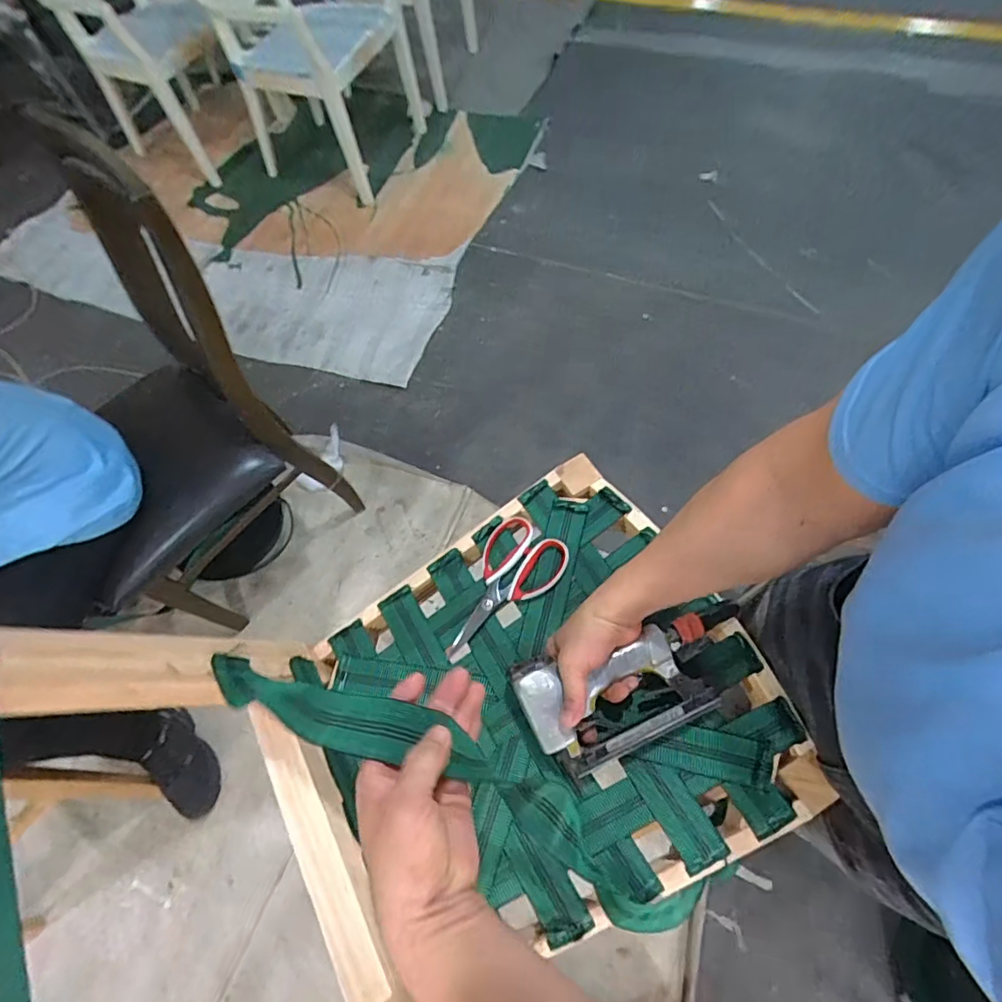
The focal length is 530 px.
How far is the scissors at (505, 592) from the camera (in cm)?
64.7
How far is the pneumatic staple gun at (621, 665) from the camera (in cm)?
56.7
